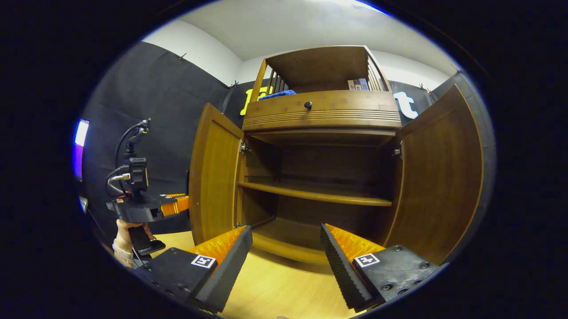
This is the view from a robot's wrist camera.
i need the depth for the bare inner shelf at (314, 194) Measured from the camera, the bare inner shelf at (314, 194) is 431 mm away.
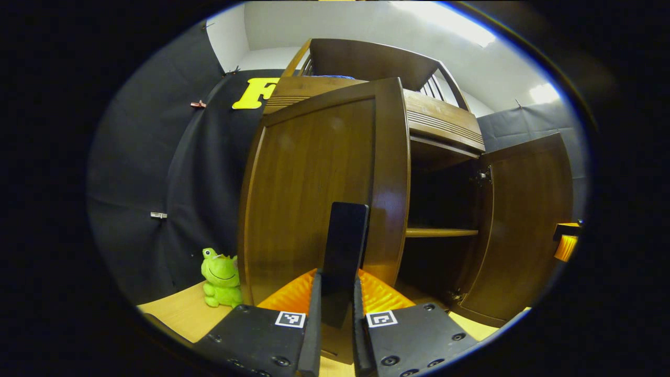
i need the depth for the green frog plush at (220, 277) Measured from the camera, the green frog plush at (220, 277) is 324 mm away.
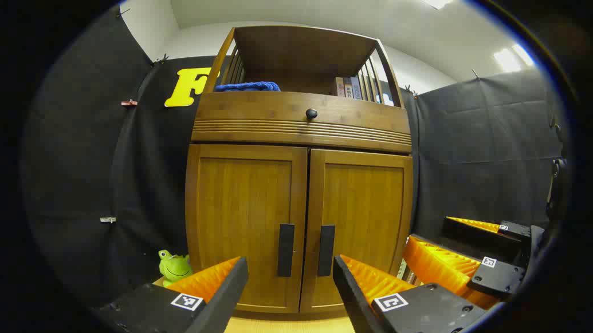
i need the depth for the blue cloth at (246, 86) Measured from the camera, the blue cloth at (246, 86) is 487 mm away.
